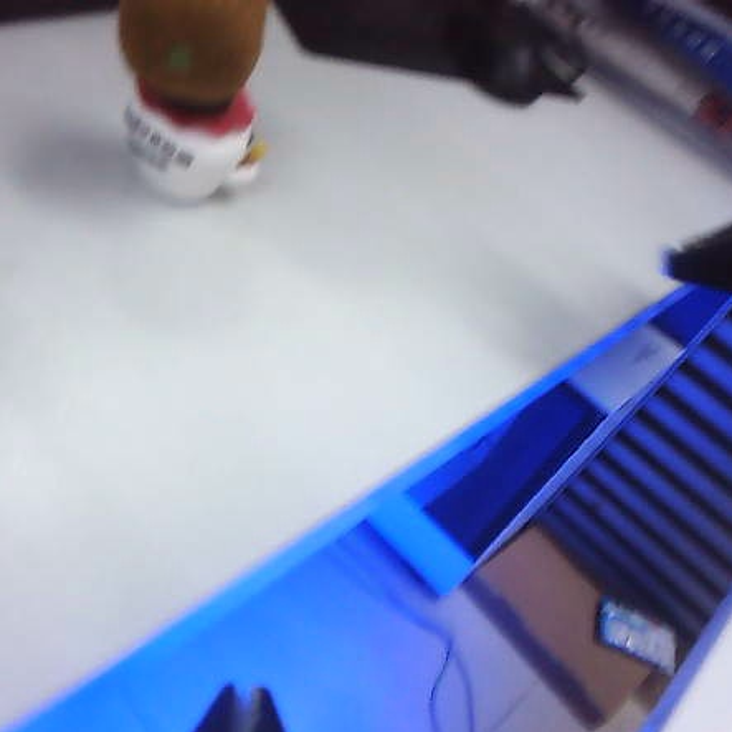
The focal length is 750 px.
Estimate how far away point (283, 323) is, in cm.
30.7
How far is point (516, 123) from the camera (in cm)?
52.8
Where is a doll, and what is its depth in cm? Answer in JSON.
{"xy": [192, 50], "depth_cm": 27.4}
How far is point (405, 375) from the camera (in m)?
0.31
